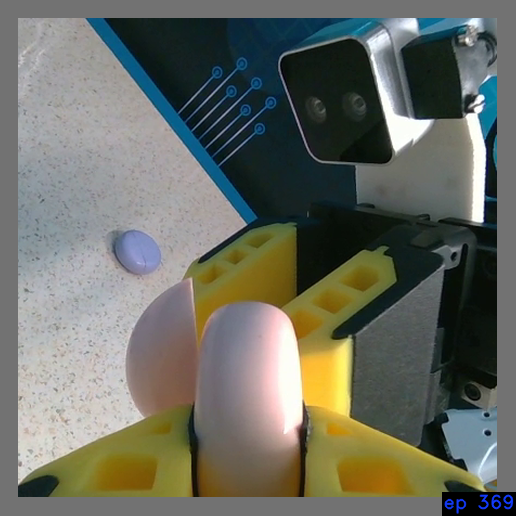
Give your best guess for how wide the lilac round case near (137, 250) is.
0.048m
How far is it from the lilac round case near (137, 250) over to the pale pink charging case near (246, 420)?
0.373m
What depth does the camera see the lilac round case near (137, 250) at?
0.423m
